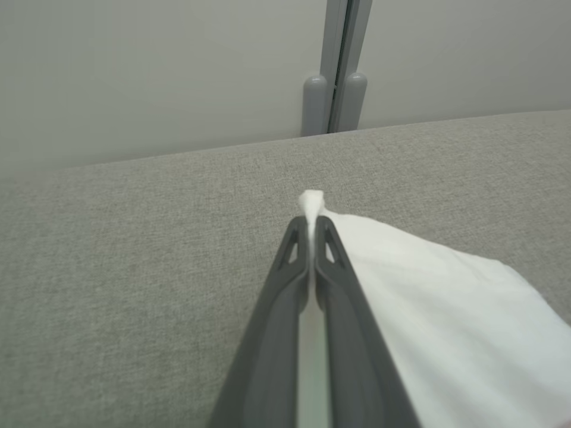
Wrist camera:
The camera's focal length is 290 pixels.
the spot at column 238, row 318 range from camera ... 5.5 inches
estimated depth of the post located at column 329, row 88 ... 19.1 inches
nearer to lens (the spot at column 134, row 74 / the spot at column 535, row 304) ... the spot at column 535, row 304
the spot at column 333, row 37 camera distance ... 16.2 inches
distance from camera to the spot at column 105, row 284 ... 6.1 inches
